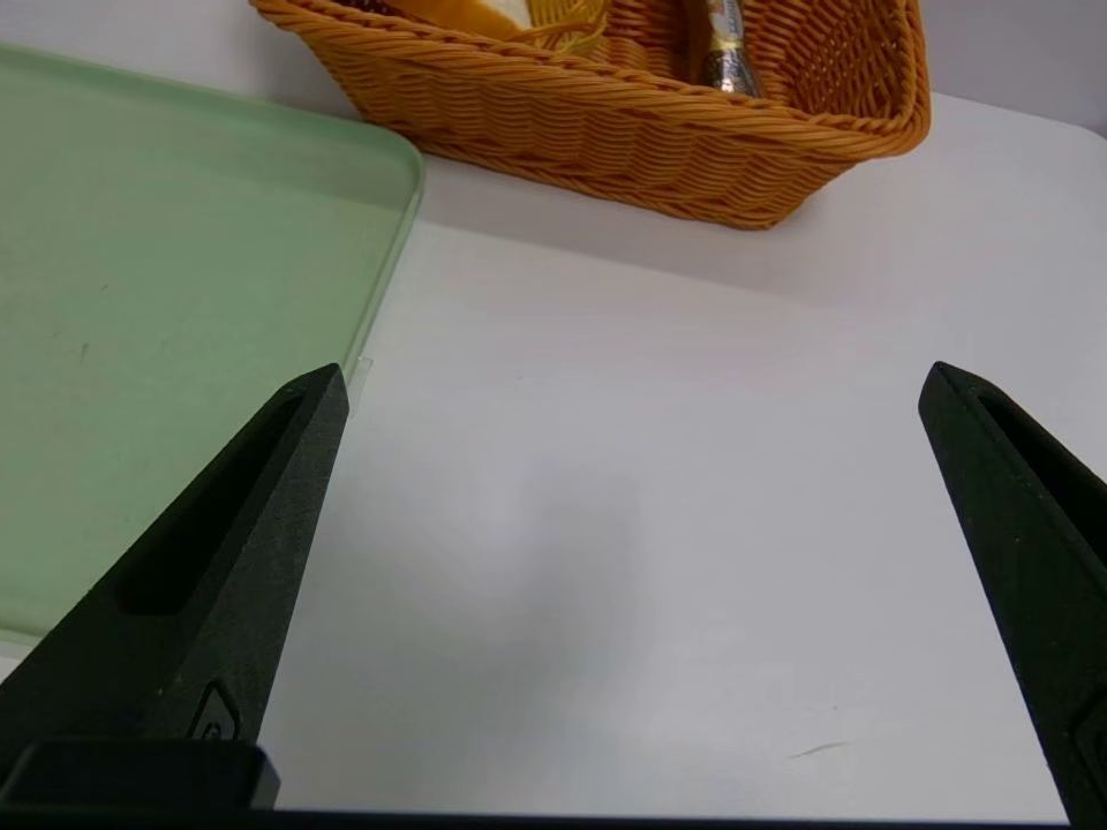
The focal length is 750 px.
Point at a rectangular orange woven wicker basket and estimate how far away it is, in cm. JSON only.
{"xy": [588, 125], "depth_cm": 33.1}
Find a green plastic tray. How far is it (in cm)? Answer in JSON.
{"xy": [112, 234], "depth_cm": 33.0}
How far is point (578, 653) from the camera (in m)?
0.266
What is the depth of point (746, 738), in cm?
25.9
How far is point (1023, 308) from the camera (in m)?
0.389
